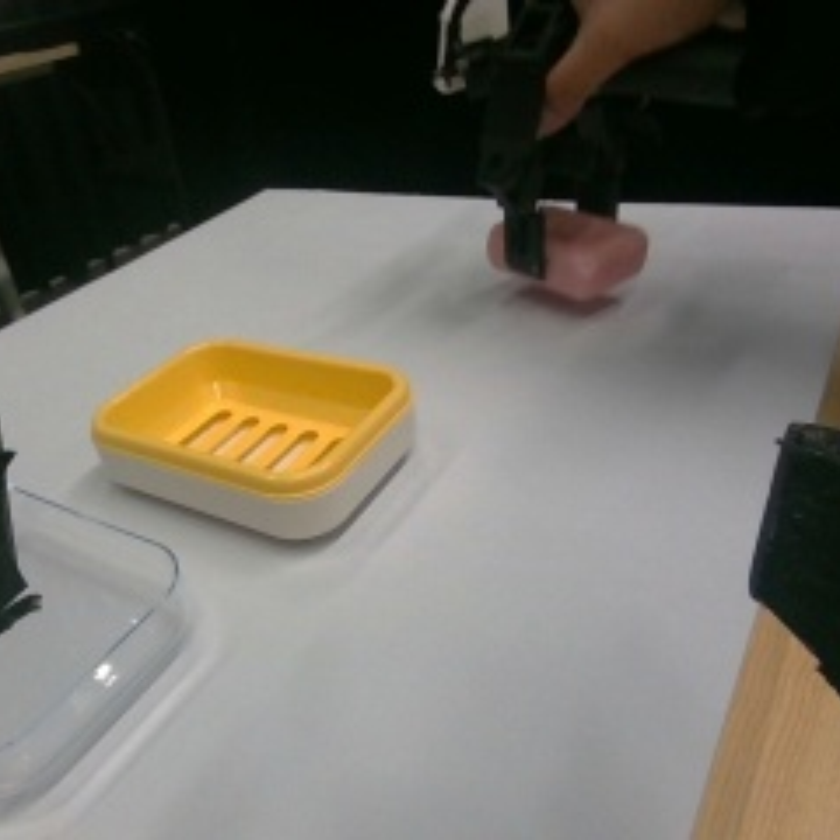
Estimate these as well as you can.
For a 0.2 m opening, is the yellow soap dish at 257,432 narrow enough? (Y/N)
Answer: Y.
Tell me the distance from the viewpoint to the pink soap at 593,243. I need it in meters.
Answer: Roughly 0.407 m from the viewpoint.
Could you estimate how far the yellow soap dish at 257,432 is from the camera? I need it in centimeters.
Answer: Close to 36.0 cm.
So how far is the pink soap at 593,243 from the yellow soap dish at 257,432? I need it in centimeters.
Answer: That's roughly 20.9 cm.
